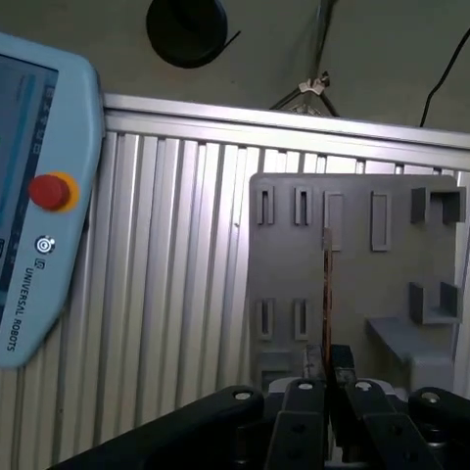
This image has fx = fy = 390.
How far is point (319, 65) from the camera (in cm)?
116.2
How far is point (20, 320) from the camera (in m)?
0.350
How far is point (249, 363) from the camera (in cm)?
39.2
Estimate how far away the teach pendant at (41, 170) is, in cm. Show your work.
True size ≈ 26.8 cm
Opposite edges: (41, 44), (41, 342)
Size in pixels = 342 - 44 = 298 px
Distance = focal length · true size / size in pixels = 390 · 26.8 / 298 = 35.1 cm
